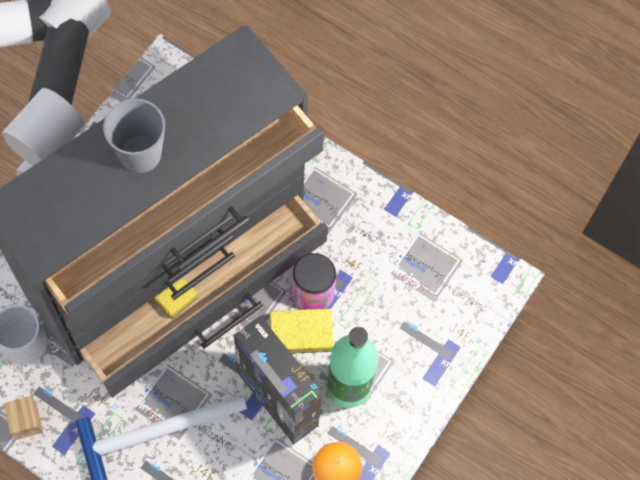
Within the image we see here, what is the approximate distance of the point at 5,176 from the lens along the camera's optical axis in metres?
3.515

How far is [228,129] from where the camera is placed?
81.37 inches

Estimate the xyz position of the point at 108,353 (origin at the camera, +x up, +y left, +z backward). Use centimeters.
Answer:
(-19.4, 36.2, -237.3)

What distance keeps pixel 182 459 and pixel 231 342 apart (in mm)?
219

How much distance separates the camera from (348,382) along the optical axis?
86.96 inches

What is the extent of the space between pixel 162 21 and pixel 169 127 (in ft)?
5.523

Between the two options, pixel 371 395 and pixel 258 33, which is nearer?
pixel 371 395

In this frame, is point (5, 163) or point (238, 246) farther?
point (5, 163)

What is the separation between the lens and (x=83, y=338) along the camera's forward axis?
2.250m

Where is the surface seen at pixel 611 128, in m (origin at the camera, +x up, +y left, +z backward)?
(0.290, -0.759, -3.613)

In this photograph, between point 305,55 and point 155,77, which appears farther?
point 305,55

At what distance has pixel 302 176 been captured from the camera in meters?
2.334

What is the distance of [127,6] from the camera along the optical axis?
12.134 ft

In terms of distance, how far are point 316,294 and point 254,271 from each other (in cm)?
12.2

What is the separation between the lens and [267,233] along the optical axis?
2459mm

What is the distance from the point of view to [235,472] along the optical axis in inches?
91.30

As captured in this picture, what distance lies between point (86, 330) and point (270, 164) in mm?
431
